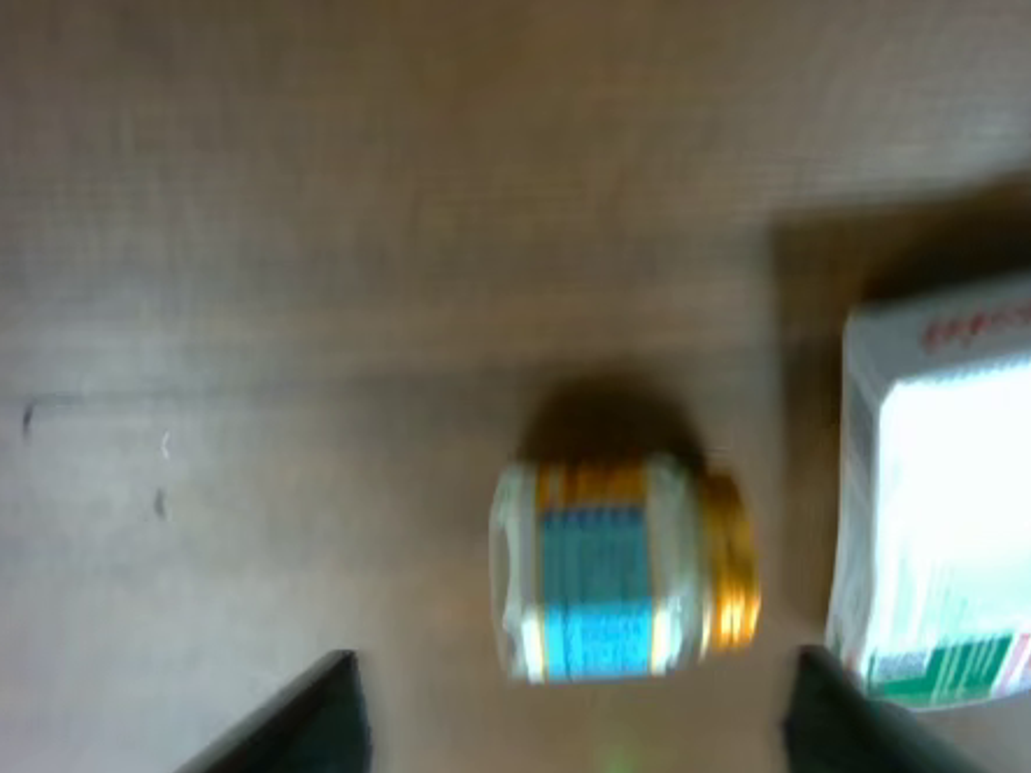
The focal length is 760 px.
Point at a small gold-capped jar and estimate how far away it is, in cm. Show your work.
Pixel: (620, 536)
Opposite edges: (495, 575), (755, 561)
Apparent span = √((755 - 495)² + (575 - 561)²) = 260 px
Real span ≈ 5.2 cm
Distance from the camera = focal length × real span / apparent span = 760 × 5.2 / 260 = 15.2 cm
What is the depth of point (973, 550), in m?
0.157
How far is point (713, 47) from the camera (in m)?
0.116
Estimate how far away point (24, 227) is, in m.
0.127
